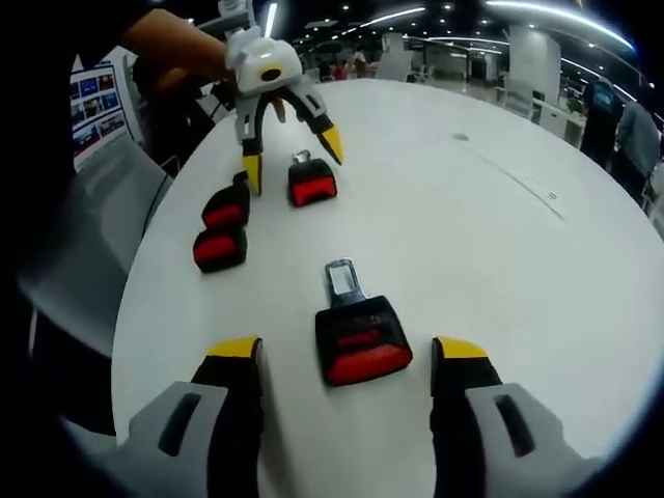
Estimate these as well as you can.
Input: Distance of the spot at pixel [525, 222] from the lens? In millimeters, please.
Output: 173 mm
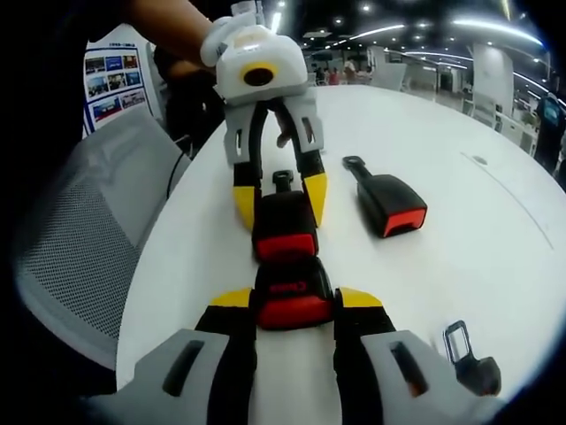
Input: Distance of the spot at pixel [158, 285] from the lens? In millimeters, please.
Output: 148 mm
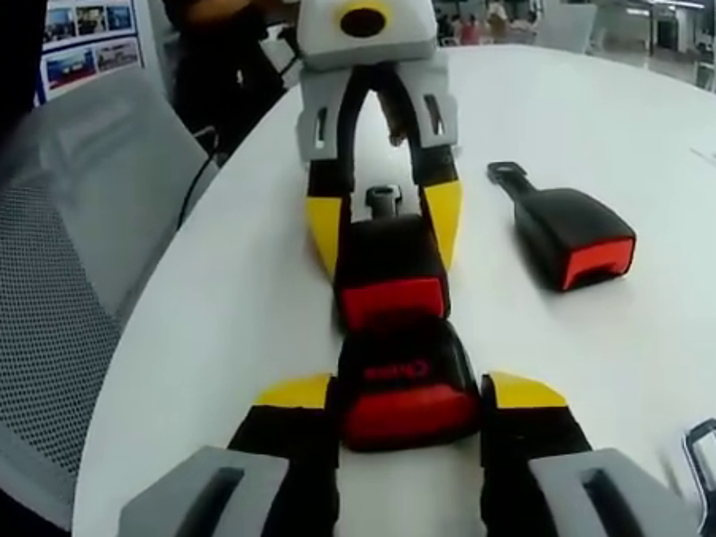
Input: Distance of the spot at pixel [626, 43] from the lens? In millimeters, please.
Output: 2985 mm
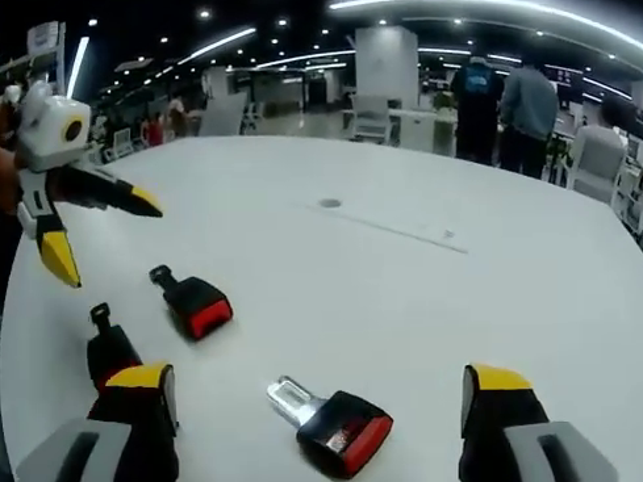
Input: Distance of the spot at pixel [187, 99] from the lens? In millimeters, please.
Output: 5238 mm
